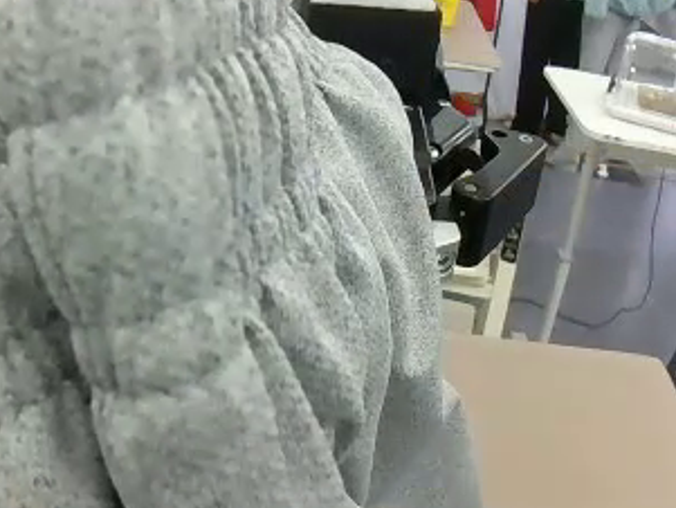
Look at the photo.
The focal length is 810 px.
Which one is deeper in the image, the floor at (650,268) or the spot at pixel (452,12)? The floor at (650,268).
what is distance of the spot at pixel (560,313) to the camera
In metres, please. 2.7 meters.
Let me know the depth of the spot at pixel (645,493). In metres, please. 0.7 meters.
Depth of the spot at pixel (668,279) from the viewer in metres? 3.1 meters.
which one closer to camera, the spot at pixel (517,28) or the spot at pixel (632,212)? The spot at pixel (632,212).
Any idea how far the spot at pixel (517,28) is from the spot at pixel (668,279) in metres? 1.9 meters.
